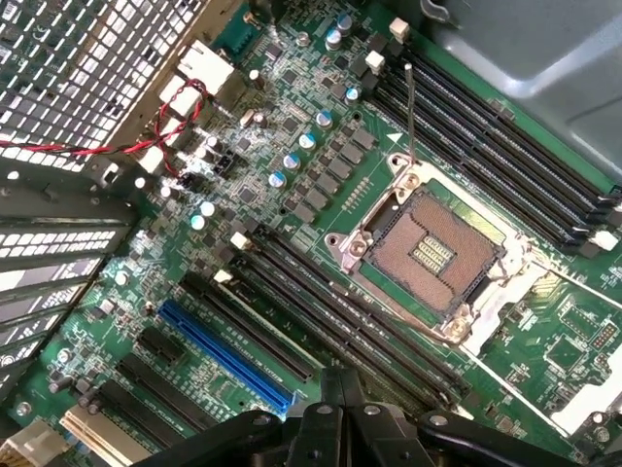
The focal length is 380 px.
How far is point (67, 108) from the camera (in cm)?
15.0
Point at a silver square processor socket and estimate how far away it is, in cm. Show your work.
Location: (436, 256)
Edge pixels: (390, 312), (478, 200)
Span in the image = √((478 - 390)² + (312 - 200)²) = 142 px
True span ≈ 7.9 cm
Depth = focal length × true span / span in the image = 380 × 7.9 / 142 = 21.1 cm
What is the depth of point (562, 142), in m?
0.206
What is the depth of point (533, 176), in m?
0.203
